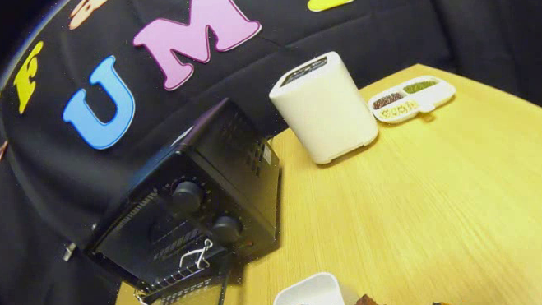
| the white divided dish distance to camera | 0.454 m |
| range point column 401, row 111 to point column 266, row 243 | 0.340 m |
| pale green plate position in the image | Not in this picture |
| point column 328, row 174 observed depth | 0.436 m |
